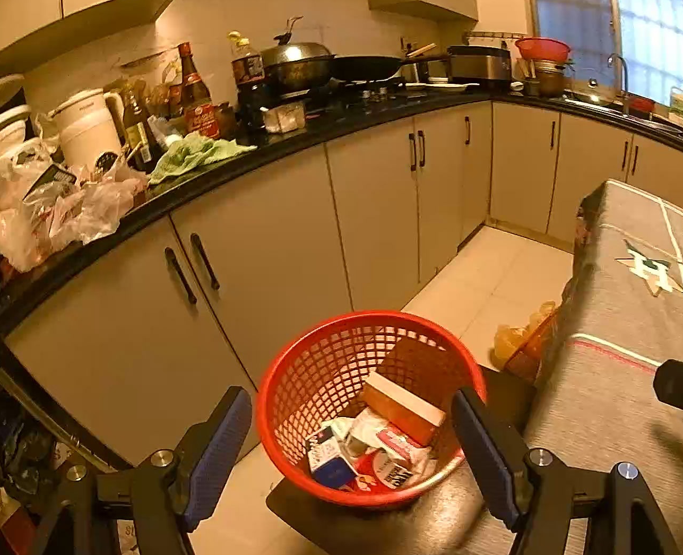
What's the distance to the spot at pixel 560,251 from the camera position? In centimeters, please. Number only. 147.6
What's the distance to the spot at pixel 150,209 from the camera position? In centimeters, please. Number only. 47.8
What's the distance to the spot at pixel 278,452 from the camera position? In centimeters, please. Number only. 23.8
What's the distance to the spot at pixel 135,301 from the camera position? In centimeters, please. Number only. 50.6
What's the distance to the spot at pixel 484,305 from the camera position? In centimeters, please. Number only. 125.8
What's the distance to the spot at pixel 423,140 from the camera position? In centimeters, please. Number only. 99.3
